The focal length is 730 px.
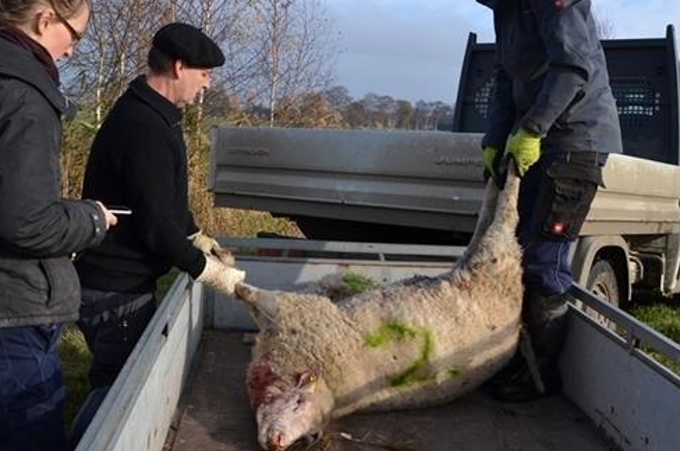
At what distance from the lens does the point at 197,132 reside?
442 inches

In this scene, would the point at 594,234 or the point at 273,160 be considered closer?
the point at 594,234

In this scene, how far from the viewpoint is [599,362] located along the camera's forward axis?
3.03 metres

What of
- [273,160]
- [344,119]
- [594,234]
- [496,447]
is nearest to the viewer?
[496,447]

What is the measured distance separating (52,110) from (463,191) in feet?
10.5

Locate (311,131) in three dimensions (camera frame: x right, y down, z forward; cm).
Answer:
(-22, -74, 572)

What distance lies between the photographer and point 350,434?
2854 mm

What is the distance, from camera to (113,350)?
3.22 metres

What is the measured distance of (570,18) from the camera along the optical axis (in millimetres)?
3318

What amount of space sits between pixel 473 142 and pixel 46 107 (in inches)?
127

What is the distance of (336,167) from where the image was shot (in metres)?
5.62

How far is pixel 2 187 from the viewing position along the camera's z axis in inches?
84.6

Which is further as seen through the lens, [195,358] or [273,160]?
[273,160]

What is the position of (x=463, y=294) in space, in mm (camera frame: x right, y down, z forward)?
(538, 299, 3175)

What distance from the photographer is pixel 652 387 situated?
2.59 meters

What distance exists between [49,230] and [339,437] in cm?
131

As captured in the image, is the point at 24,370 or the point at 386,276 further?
the point at 386,276

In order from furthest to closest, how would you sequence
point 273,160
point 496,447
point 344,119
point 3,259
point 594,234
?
1. point 344,119
2. point 273,160
3. point 594,234
4. point 496,447
5. point 3,259

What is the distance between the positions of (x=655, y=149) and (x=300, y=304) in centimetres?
426

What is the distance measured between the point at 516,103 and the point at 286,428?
2.07 m

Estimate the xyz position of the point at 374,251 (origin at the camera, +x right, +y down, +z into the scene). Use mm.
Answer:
(204, 150, 4310)

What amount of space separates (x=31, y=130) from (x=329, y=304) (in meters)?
1.38

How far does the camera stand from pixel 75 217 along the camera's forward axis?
237 cm
